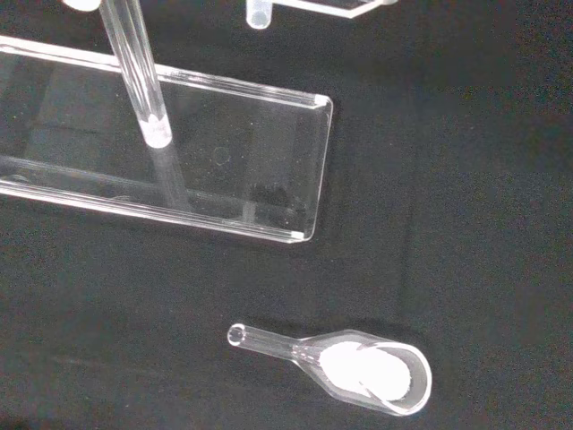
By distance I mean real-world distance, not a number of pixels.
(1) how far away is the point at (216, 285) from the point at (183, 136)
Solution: 0.093m.
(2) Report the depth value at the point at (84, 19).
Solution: 0.350m.
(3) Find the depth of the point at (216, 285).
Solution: 0.299m.
